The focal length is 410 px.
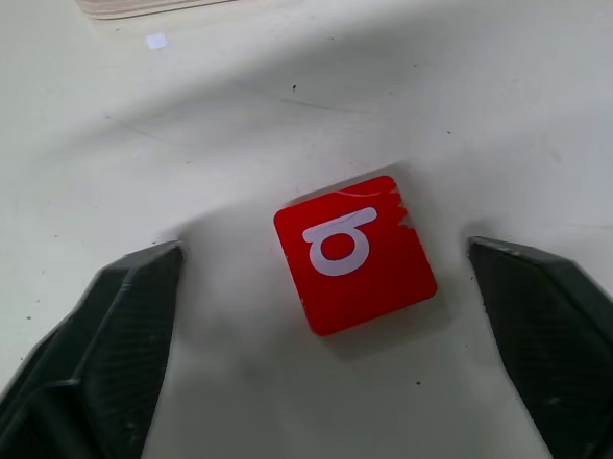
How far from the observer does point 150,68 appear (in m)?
0.124

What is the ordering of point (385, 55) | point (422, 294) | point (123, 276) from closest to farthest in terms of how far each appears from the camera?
point (123, 276) → point (422, 294) → point (385, 55)

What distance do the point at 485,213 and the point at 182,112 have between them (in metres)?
0.094

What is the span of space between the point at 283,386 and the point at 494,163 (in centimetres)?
8.8

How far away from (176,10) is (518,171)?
11.6 cm

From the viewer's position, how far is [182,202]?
11.7 centimetres

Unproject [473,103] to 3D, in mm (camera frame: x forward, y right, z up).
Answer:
(127, 51, 39)

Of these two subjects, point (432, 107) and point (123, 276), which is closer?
point (123, 276)

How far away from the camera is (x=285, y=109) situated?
12.4 cm

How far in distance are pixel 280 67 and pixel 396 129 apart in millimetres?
41

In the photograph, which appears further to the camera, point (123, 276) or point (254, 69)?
point (254, 69)

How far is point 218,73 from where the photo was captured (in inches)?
4.90

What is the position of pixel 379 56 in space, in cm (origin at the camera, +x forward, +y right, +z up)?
(12.9, 2.3, 5.4)

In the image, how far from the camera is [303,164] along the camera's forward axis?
0.398 feet

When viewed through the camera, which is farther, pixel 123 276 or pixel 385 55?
pixel 385 55

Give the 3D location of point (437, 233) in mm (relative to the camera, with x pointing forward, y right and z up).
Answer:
(117, 37, -1)

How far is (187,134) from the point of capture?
0.397ft

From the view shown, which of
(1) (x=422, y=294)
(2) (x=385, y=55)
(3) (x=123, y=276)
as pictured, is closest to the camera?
(3) (x=123, y=276)

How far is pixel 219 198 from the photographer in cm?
11.8

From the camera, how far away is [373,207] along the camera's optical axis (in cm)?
10.3

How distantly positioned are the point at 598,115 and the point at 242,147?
0.112 meters

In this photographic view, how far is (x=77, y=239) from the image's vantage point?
4.48 inches

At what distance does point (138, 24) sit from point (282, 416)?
12.3cm
